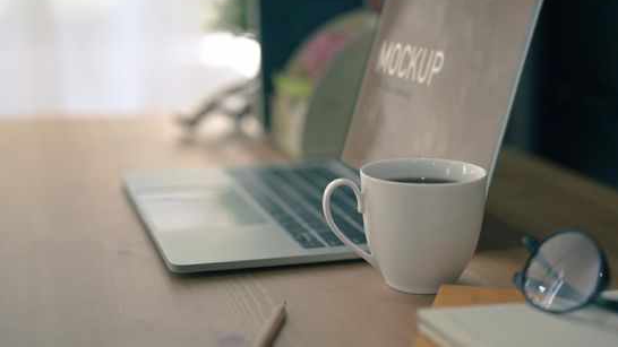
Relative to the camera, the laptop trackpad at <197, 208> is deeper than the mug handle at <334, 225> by 7.0 inches.
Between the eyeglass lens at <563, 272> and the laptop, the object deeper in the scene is the laptop.
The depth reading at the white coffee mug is 34.9 inches.
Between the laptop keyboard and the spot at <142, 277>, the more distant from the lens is the laptop keyboard.
